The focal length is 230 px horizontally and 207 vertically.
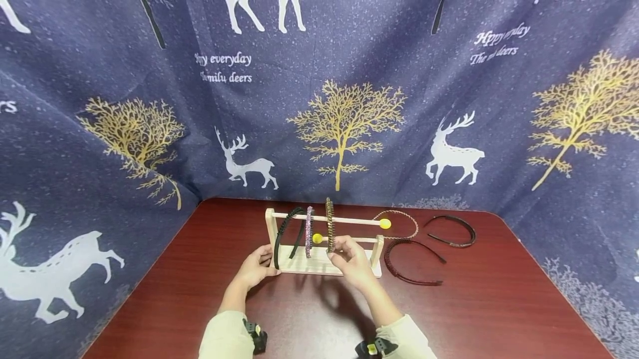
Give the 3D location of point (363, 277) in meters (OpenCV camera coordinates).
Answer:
(0.079, 0.200, 0.432)

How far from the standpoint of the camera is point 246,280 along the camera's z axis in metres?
0.493

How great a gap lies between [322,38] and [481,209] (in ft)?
2.443

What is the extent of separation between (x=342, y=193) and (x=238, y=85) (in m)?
0.449

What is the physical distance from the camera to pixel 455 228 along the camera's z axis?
701mm

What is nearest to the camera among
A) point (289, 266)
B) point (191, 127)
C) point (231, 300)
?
point (231, 300)

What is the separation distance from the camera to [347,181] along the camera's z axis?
0.706m

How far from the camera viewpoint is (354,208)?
798mm

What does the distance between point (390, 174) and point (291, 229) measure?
33.7 centimetres

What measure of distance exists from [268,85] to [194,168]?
1.269ft

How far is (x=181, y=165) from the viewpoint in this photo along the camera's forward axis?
2.270 ft

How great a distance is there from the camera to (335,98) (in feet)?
1.726

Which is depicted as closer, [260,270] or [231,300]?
[231,300]

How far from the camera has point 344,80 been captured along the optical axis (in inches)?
19.65

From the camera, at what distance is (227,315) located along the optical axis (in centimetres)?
41.1

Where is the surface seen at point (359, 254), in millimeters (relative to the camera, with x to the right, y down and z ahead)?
(74, 160, 451)

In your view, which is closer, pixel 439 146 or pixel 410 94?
pixel 410 94

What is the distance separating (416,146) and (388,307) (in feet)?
1.372

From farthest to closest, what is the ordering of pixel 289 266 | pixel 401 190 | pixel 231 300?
pixel 401 190
pixel 289 266
pixel 231 300

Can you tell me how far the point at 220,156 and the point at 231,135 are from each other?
0.106 metres

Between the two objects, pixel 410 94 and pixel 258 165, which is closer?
pixel 410 94

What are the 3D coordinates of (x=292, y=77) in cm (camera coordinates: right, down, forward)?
(-6.2, -24.7, 50.8)

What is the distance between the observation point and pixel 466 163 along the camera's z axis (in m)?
0.675
